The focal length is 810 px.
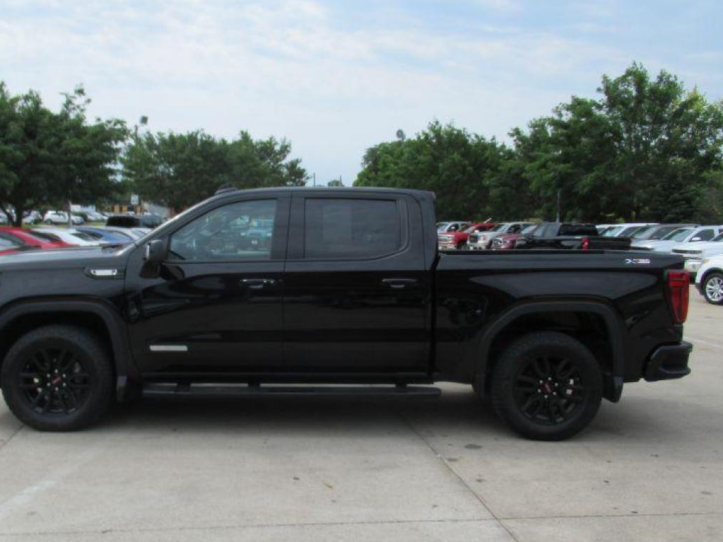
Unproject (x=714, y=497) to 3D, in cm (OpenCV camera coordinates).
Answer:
(221, 142, 513)

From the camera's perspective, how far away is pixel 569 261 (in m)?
6.25

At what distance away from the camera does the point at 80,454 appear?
574 centimetres

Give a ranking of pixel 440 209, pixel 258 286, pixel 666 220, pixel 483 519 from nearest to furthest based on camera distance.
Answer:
pixel 483 519 < pixel 258 286 < pixel 666 220 < pixel 440 209

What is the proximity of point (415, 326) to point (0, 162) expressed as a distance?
22519 mm

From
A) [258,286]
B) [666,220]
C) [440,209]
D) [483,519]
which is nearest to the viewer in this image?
[483,519]

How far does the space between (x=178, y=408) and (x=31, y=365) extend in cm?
139

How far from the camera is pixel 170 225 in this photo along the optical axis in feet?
20.5

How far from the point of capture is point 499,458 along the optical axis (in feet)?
19.1

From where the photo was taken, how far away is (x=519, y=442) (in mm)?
6296

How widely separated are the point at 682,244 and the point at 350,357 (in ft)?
64.2

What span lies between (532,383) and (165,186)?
181 feet

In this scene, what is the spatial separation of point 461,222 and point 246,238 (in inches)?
1583

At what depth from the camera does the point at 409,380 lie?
6339 mm

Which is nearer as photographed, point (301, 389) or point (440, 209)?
point (301, 389)

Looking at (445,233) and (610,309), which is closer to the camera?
(610,309)

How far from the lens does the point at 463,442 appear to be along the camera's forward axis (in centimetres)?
624

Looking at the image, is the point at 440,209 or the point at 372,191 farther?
the point at 440,209

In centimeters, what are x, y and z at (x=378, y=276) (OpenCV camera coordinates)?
(13, 4, 618)

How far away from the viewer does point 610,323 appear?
6.21 meters

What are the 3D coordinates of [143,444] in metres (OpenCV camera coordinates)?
(-1.63, 1.30, 6.02)

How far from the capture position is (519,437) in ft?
20.9

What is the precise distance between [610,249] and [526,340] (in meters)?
1.79
